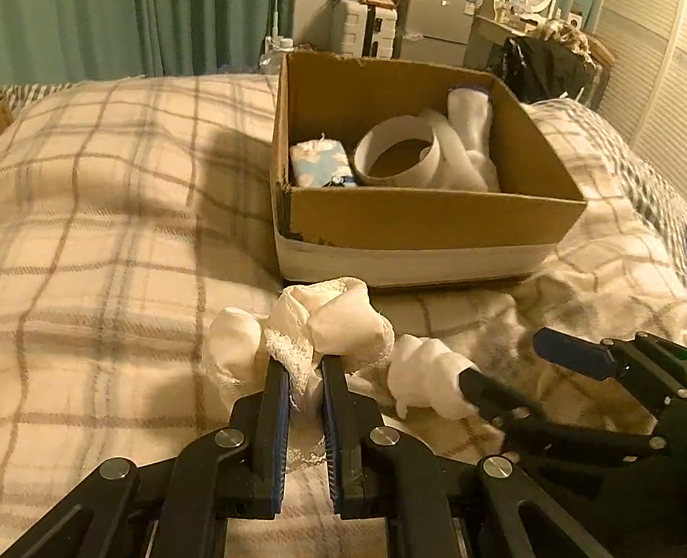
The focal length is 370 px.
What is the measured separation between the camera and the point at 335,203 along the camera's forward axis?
7.64 inches

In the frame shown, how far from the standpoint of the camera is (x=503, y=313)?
277 millimetres

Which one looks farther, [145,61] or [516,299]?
[145,61]

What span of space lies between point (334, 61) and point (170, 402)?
300mm

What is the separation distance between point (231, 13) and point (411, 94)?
204.1cm

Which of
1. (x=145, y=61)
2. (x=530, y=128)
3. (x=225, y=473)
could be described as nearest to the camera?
(x=225, y=473)

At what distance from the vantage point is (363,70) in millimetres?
303

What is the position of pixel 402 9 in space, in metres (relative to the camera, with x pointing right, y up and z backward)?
(0.352, 1.401, -1.553)

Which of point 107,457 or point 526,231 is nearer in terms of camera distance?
point 107,457

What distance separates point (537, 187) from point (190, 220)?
0.28 meters

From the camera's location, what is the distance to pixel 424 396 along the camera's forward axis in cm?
20.4

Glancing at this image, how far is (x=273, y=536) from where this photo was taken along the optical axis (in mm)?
120

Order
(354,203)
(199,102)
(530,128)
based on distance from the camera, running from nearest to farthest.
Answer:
(354,203) < (530,128) < (199,102)

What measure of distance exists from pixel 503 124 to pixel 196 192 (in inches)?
11.37

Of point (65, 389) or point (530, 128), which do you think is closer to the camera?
point (65, 389)

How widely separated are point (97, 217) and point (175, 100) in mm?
176

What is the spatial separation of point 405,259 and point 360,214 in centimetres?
5.2

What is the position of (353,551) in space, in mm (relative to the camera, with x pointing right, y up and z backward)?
(8, -113, -124)

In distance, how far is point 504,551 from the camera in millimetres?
47

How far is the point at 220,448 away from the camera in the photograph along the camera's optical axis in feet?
0.24

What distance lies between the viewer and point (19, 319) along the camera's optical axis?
0.13 meters

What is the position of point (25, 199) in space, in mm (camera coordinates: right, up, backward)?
(-230, 58, -192)

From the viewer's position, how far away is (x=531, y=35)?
3.841 ft
